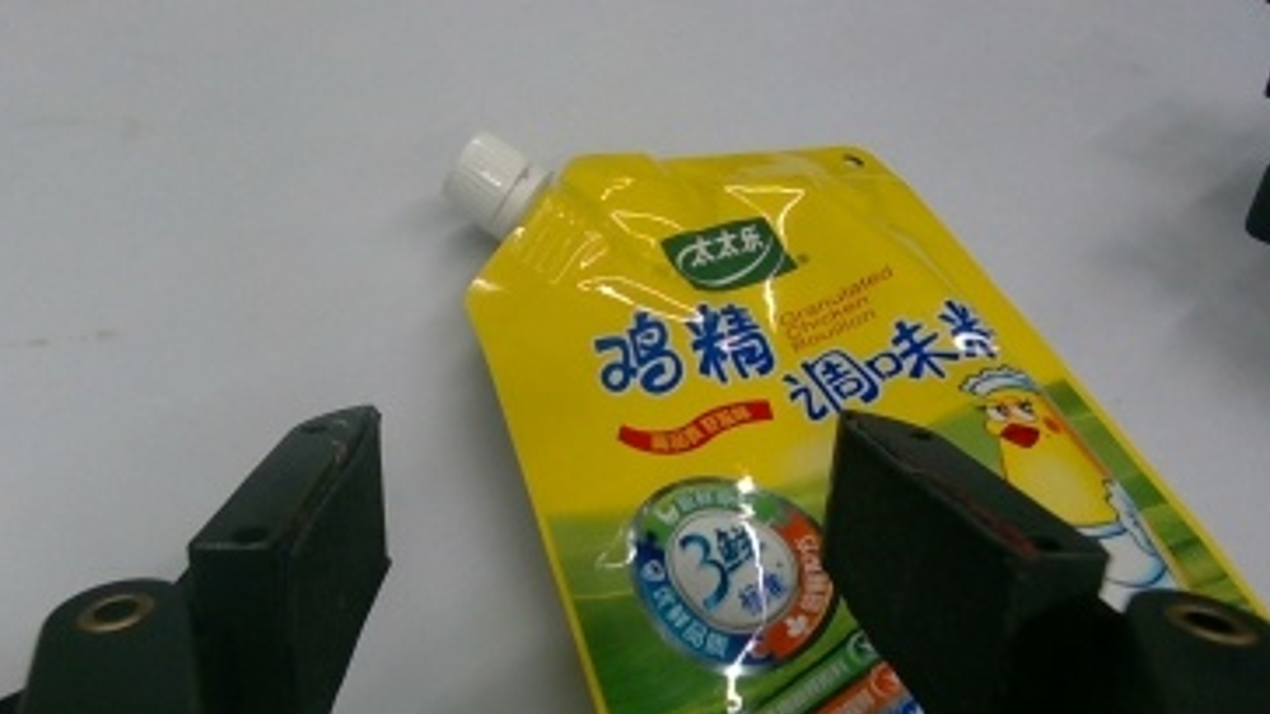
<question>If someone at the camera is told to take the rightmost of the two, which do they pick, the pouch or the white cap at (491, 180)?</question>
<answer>the pouch</answer>
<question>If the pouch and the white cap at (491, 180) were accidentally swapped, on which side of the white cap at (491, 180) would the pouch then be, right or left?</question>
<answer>left</answer>
